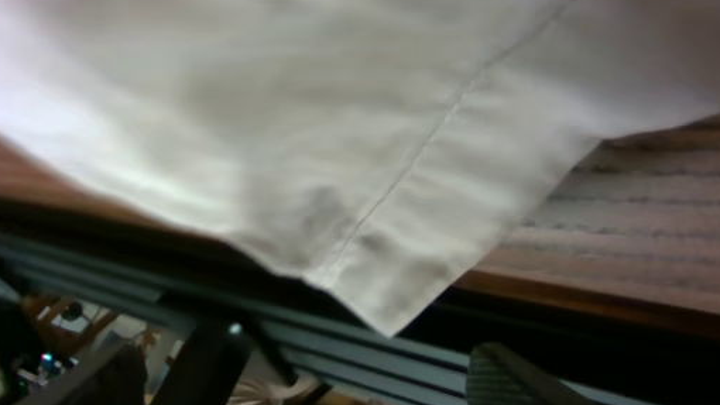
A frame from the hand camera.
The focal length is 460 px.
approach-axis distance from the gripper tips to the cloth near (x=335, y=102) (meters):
0.027
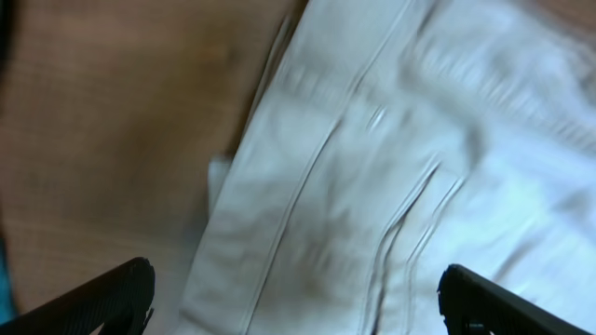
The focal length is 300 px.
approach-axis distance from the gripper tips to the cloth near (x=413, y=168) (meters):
0.101
